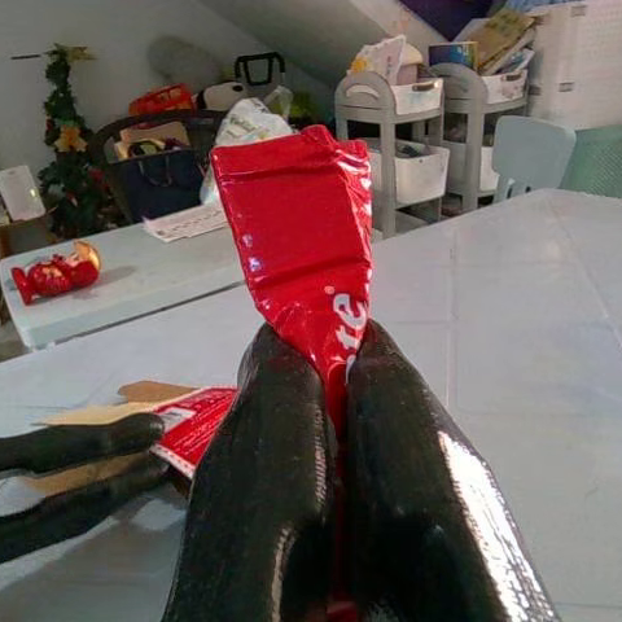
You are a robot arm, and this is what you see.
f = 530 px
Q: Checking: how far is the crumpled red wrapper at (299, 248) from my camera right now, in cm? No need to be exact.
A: 9cm.
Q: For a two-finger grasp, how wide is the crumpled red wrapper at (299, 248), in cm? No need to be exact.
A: 2cm.
